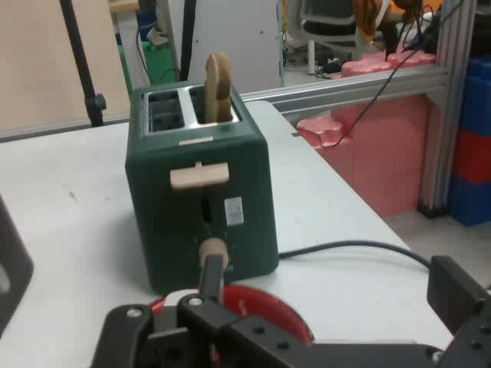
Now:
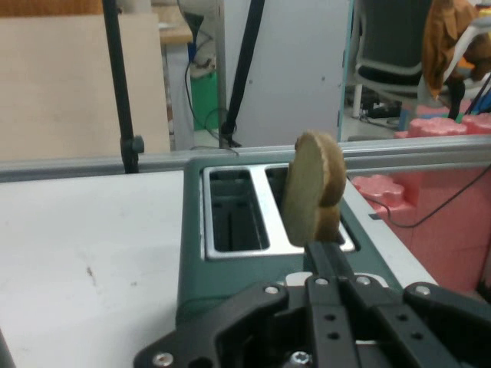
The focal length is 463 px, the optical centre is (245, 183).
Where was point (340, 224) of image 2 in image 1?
[231, 108]
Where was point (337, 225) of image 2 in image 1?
[230, 110]
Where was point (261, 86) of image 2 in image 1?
[207, 44]
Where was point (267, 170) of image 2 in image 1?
[190, 90]
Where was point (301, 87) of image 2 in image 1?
[243, 42]
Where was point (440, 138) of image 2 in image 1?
[367, 75]
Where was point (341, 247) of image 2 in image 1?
[231, 121]
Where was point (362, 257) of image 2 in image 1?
[241, 125]
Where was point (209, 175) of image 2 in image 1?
[148, 96]
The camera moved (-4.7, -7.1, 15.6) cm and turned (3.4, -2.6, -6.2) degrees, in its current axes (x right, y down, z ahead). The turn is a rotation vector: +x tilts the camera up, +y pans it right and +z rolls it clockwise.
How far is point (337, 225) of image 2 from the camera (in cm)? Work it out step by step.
In image 1: (230, 110)
Lens distortion: small
Corrected for the turn = (230, 110) rotated by (-3.4, 2.6, 6.2) degrees = (257, 138)
Shift in y = 138 − 225 = -87 px
Pixels from centre = 138 − 183 = -45 px
Depth = (focal length × move down − pixels from centre × move ahead) / shift = (463 × (-7.1) − (-45) × 15.6) / (-87) = (-3287.3 − (-702)) / (-87) = -2585.3 / (-87) = 29.7 cm
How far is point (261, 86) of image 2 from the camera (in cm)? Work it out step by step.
In image 1: (207, 44)
Lens distortion: small
Corrected for the turn = (207, 44) rotated by (-3.4, 2.6, 6.2) degrees = (242, 72)
Shift in x = 242 − 261 = -19 px
Pixels from centre = 242 − 245 = -3 px
Depth = (focal length × move right − pixels from centre × move ahead) / shift = (463 × (-4.7) − (-3) × 15.6) / (-19) = (-2176.1 − (-46.8)) / (-19) = -2129.3 / (-19) = 112.1 cm
